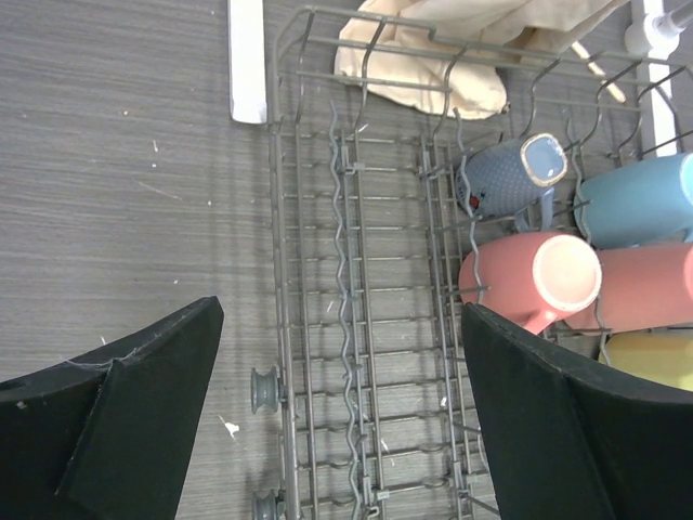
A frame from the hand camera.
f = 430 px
estimated 3D distance, the spot at (351, 311) to the spot at (461, 212) (inches) = 6.0
depth to the spot at (567, 180) (inches) = 18.5
farther from viewpoint the spot at (127, 346) vs the spot at (221, 366) = spot at (221, 366)
